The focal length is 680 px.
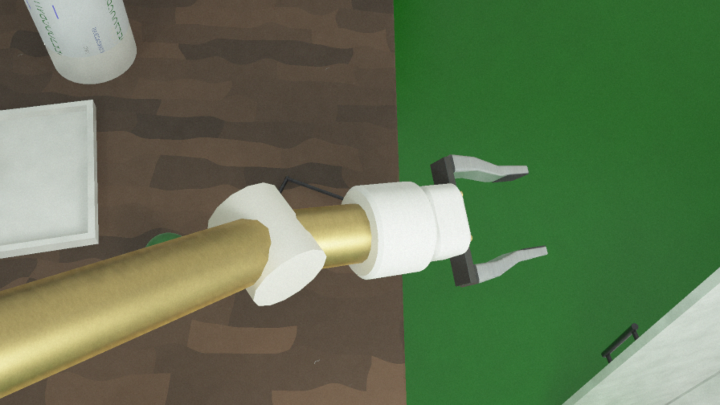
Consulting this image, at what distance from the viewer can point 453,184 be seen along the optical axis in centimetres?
52.1

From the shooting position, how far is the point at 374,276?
488mm

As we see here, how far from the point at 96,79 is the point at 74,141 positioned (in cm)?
7.9

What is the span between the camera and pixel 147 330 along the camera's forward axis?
0.35 metres

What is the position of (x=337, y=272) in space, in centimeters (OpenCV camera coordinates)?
(-2.1, 6.4, 62.6)

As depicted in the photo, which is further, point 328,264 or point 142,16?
point 142,16

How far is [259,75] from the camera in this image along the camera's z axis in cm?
74.4

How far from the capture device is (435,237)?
1.609ft

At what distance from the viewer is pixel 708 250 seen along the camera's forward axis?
5.714 ft

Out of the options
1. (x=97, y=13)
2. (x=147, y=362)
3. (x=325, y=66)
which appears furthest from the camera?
(x=325, y=66)

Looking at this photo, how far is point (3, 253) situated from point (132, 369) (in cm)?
16.3

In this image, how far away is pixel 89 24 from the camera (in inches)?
25.98

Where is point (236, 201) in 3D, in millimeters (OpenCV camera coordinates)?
(-82, -1, 452)

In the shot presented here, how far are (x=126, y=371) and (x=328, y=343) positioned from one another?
0.17m

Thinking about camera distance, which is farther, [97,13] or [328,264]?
[97,13]

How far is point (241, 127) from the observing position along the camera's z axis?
706mm

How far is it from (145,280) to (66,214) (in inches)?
13.19

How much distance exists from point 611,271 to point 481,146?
0.47 meters

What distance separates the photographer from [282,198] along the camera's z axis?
471 mm

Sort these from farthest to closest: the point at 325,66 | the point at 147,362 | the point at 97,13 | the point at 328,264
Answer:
the point at 325,66 → the point at 97,13 → the point at 147,362 → the point at 328,264

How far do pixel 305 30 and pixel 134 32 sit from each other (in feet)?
0.63

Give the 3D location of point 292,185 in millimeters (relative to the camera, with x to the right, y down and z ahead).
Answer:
(-66, -17, 672)
